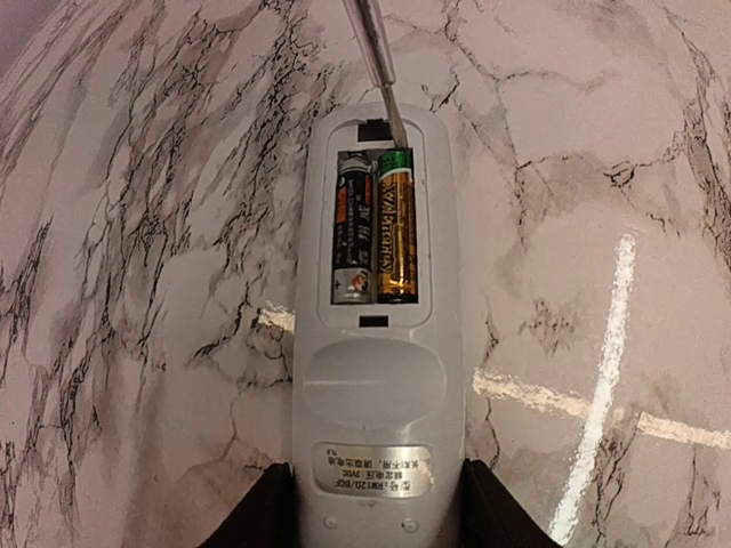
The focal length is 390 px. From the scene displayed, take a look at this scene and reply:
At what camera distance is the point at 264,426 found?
109 millimetres

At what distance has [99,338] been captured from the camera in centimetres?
13.0

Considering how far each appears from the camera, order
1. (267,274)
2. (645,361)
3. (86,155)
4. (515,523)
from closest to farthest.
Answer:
(515,523) → (645,361) → (267,274) → (86,155)

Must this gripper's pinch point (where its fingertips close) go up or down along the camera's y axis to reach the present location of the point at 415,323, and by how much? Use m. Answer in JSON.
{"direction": "up", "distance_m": 0.043}

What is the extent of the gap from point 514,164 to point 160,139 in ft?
0.497

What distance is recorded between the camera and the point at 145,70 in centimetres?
17.4

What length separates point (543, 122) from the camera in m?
0.120

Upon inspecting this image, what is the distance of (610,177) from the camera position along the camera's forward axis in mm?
111

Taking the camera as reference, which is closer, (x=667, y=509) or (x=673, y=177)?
(x=667, y=509)

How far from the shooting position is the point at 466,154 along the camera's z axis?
12.2cm

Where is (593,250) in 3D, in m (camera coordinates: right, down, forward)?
(0.068, -0.010, 0.106)

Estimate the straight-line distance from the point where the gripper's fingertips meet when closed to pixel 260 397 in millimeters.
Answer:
44

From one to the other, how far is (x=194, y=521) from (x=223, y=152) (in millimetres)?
138

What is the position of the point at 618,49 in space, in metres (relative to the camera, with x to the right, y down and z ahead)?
(0.108, -0.102, 0.125)

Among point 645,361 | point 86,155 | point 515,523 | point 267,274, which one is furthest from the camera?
point 86,155

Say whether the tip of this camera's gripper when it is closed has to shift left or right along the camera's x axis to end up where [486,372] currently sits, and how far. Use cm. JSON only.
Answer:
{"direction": "right", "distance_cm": 3.1}

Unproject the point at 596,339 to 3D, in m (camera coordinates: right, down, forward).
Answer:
(0.066, 0.017, 0.099)

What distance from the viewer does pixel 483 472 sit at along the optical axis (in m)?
0.083

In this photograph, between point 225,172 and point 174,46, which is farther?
point 174,46

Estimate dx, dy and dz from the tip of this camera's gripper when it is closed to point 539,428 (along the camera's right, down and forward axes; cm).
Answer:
(4.6, -1.2, 0.3)

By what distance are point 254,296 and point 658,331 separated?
129 millimetres

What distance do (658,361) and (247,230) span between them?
14.1cm

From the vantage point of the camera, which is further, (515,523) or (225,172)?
(225,172)

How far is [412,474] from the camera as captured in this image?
79mm

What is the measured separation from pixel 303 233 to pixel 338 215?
0.012m

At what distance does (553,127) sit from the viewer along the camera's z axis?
11.9 cm

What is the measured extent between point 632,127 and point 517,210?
63 millimetres
